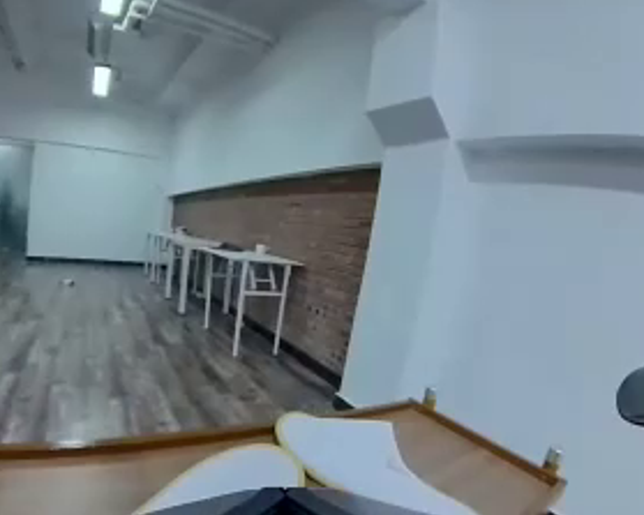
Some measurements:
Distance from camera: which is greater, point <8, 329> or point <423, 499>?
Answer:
It's point <8, 329>.
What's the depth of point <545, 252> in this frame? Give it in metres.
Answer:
Around 1.34 metres.
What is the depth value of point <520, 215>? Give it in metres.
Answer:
The camera is 1.44 metres from point <520, 215>.
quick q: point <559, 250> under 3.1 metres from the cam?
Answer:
yes
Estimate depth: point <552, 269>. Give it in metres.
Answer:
It's about 1.31 metres away.
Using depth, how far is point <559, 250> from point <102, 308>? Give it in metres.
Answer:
Roughly 3.56 metres in a straight line.
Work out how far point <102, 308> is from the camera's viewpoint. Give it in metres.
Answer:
I'd estimate 3.01 metres.
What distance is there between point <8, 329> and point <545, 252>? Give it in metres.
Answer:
Somewhere around 3.39 metres.
